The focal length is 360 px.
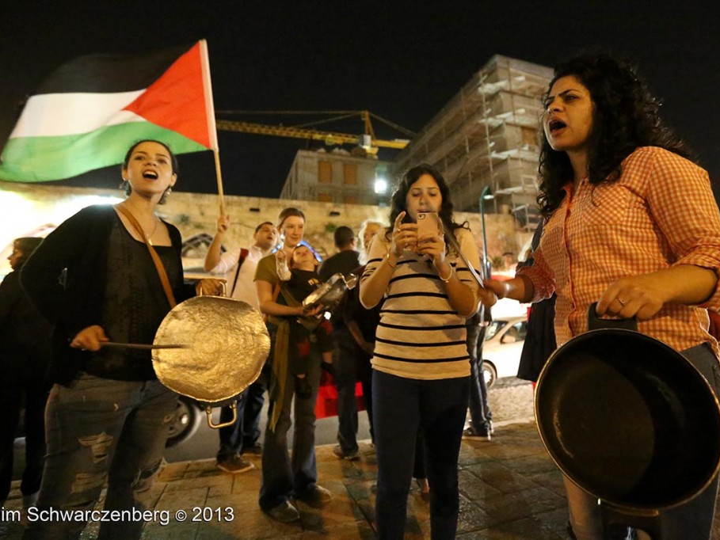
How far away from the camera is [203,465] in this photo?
375cm

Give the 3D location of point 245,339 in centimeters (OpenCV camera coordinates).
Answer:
(-59, 36, 184)

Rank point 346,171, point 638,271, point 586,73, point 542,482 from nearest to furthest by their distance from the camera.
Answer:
point 638,271
point 586,73
point 542,482
point 346,171

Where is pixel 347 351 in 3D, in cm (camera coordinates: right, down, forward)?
(-14, 91, 400)

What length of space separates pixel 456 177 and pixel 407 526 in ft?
125

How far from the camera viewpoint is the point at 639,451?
1090 mm

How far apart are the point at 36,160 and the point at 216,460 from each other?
135 inches

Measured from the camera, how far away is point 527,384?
8380 millimetres

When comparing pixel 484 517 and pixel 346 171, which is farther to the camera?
pixel 346 171

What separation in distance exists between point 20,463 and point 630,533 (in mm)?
5788

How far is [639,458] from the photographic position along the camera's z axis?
109 centimetres

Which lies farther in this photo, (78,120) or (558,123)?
(78,120)

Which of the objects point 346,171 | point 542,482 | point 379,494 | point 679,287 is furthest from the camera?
point 346,171

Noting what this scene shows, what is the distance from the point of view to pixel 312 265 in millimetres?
3356

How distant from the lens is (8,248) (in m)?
8.17

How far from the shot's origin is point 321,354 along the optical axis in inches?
128

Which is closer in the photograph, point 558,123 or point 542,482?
point 558,123

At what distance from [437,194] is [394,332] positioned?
923 millimetres

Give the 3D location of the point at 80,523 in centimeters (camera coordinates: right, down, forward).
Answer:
(-124, 113, 158)

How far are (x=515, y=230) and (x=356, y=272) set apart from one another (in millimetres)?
22928

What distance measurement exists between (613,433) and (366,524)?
2161 millimetres

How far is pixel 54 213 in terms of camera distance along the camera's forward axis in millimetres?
14205

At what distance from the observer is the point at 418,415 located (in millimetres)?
1934
